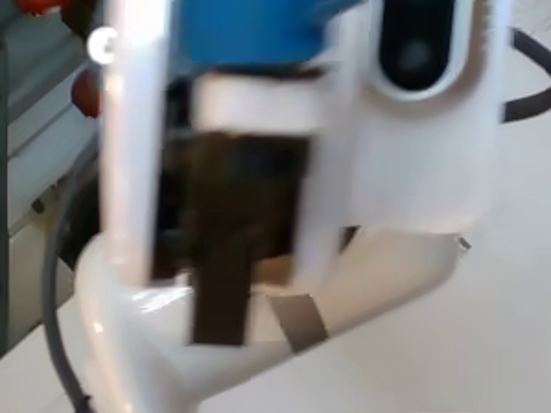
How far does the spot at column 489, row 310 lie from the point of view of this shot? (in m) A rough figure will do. Approximately 1.55 meters.
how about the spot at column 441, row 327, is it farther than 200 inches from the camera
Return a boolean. False
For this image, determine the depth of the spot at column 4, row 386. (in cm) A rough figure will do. Somewhere near 158 centimeters.
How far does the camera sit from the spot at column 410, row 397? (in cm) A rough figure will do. I'd estimate 152 centimeters.
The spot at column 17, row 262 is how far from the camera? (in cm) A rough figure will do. 512 centimeters, roughly.
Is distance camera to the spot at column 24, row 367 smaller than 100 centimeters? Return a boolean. False
